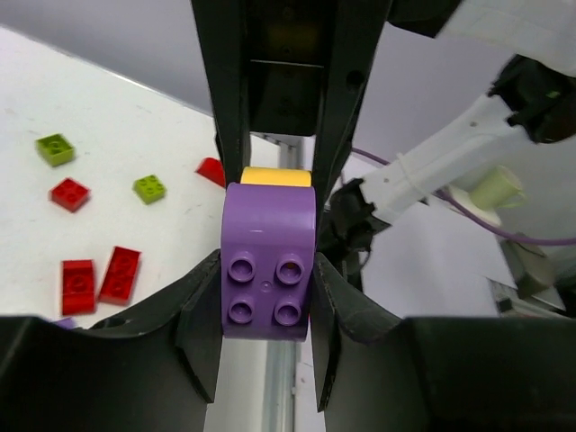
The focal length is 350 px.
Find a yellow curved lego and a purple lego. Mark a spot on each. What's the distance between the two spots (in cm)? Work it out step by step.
Yellow curved lego: pixel (253, 175), depth ≈ 15.8 cm
Purple lego: pixel (268, 220), depth ≈ 12.0 cm
Offset in the image plane ≈ 2.1 cm
Depth offset = 15.8 - 12.0 = 3.8 cm
Straight-line distance = sqrt(offset in the image plane^2 + depth offset^2) = sqrt(2.1^2 + 3.8^2) = 4.3 cm
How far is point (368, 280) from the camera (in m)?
0.626
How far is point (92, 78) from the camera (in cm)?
58.1
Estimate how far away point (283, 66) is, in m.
0.176
